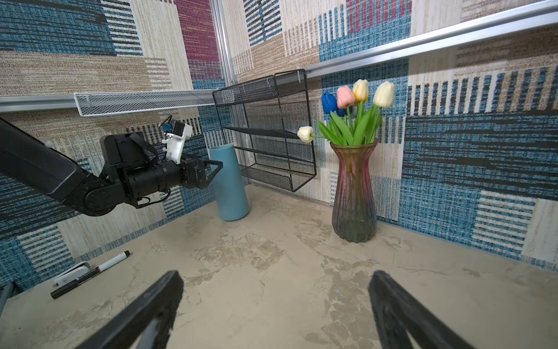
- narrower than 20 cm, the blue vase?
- yes
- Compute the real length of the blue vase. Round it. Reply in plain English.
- I'd say 22 cm.
